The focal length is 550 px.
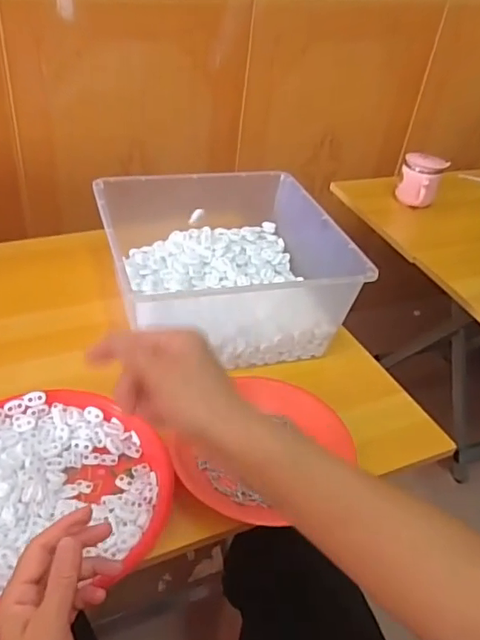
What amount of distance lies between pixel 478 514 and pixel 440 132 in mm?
859

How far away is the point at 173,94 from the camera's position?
3.384ft

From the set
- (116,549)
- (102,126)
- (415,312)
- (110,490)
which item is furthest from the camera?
(415,312)

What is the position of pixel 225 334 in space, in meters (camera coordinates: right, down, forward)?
(-0.019, 0.019, 0.698)

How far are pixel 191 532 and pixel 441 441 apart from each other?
1.072 feet

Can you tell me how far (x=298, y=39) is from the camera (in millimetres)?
1073

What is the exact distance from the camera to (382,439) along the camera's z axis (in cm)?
69.0

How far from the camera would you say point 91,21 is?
878 millimetres

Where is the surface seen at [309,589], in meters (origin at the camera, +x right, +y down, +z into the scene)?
(0.075, 0.293, 0.596)

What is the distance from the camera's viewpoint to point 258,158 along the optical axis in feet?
3.948

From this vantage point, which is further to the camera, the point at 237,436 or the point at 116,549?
the point at 116,549

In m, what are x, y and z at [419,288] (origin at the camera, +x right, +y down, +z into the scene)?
(0.393, -0.068, 1.247)

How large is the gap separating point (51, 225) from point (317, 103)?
606 millimetres

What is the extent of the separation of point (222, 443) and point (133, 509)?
0.213 m

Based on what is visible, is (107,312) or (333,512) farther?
(107,312)

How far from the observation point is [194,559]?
3.261 ft

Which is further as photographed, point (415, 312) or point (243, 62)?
point (415, 312)

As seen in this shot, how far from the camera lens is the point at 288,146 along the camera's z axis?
3.992 feet

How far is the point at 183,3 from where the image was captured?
0.929 metres

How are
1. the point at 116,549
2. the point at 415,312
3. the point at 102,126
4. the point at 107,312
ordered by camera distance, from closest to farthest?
the point at 116,549 < the point at 107,312 < the point at 102,126 < the point at 415,312

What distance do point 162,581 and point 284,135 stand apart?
0.920m

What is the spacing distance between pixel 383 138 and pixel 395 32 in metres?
0.215

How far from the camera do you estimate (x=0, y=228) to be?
1.048 metres
